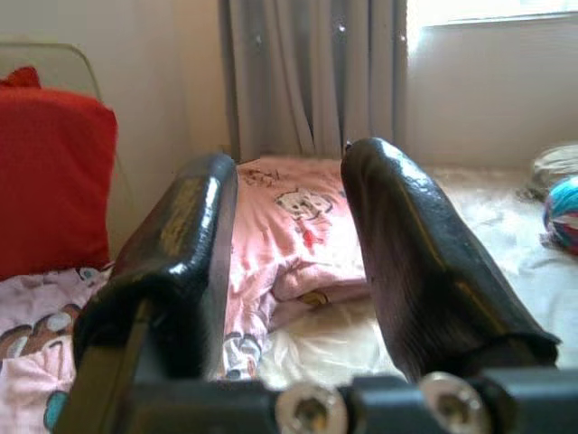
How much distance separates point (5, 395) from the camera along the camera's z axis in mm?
507

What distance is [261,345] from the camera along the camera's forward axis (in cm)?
62.1

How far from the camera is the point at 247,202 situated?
3.677ft

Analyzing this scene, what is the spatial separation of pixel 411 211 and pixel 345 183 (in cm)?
3.3

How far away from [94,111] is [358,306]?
2.303 feet

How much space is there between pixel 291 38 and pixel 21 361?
48.86 inches

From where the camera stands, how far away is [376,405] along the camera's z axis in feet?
0.169

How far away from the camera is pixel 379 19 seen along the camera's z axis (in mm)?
1215

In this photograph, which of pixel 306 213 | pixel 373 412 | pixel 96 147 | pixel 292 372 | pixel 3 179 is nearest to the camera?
pixel 373 412

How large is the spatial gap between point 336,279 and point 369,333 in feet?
0.372

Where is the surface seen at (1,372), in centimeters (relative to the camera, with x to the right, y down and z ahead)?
(-41.8, 23.3, 52.8)

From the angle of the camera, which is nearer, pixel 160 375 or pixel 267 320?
pixel 160 375

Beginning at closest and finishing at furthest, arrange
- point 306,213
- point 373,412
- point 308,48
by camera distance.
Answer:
point 373,412 < point 306,213 < point 308,48

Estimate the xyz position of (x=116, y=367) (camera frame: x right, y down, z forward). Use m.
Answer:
(-0.029, 0.026, 0.061)

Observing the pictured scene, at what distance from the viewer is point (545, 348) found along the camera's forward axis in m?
0.063

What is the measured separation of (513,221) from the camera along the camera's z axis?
98.9 cm

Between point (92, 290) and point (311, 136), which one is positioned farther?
point (311, 136)

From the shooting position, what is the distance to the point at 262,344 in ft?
2.059

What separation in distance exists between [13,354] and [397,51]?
4.353ft

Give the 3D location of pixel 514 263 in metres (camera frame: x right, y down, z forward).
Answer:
(0.522, 0.116, 0.829)

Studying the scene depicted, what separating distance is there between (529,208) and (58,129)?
4.035 ft

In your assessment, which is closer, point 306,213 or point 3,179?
point 3,179

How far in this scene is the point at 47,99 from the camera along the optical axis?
28.87 inches
